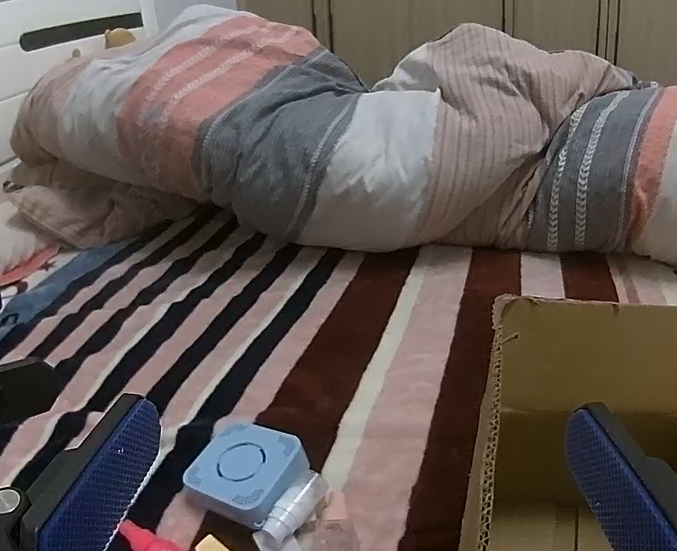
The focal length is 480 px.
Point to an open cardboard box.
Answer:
[539,546]

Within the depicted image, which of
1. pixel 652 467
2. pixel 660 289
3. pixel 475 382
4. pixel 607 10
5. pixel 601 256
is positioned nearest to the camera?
pixel 652 467

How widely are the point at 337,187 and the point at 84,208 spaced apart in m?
0.481

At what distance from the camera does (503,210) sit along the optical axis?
2.120ft

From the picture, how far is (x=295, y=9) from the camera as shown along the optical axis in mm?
1992

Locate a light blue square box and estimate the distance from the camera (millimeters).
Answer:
[241, 472], 344 millimeters

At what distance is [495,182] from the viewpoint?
0.617 m

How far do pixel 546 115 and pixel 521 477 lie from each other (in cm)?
51.9

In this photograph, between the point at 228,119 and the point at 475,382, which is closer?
the point at 475,382

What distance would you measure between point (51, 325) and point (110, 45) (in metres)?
1.026

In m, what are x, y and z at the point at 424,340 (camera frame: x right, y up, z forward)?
(0.094, -0.072, 0.520)

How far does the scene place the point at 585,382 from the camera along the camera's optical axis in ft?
0.848

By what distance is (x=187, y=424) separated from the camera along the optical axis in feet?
1.410

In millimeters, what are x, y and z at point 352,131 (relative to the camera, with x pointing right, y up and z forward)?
(19, 196, 638)

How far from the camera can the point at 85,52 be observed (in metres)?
1.181

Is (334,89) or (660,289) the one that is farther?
(334,89)

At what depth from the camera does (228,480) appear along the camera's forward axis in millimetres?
338

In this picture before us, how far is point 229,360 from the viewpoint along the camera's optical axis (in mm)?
516

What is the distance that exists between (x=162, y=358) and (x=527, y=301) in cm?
41.3
